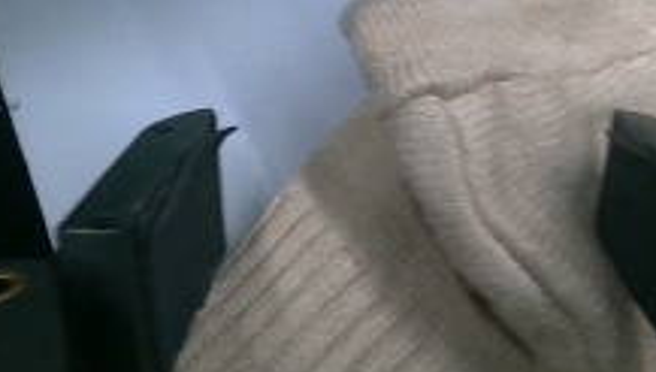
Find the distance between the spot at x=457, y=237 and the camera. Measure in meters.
0.084 meters

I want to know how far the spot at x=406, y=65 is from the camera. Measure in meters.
0.090 meters

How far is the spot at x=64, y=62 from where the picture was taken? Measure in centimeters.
11.5 centimeters

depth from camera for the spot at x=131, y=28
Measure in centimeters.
11.7 centimeters

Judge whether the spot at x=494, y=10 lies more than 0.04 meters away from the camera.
Yes

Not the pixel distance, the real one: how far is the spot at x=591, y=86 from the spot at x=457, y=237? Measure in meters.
0.029 meters

